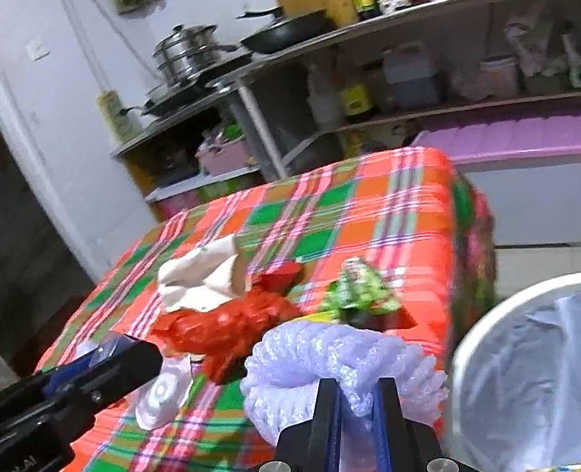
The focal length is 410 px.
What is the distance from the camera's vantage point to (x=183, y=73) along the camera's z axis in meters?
1.358

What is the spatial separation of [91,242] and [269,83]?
0.935 meters

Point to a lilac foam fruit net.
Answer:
(342, 368)

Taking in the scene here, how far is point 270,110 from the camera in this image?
1257 mm

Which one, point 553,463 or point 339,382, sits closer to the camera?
point 339,382

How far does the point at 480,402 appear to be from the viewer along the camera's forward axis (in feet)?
0.930

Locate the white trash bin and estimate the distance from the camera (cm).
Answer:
[493,336], 29.4 cm

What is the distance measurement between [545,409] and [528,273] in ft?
2.334

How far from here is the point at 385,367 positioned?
0.392 ft

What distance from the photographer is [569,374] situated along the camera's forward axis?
300 mm

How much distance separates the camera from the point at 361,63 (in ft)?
4.153

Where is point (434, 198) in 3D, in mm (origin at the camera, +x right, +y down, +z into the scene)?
(154, -44, 419)

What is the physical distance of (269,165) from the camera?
1265 mm

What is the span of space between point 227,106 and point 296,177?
0.756m

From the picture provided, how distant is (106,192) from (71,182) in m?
0.159

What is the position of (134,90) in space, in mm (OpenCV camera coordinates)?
(-710, -661, 1640)

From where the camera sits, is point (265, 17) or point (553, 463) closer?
point (553, 463)

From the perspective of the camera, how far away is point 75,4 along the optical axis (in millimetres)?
1378

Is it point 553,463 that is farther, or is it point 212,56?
point 212,56
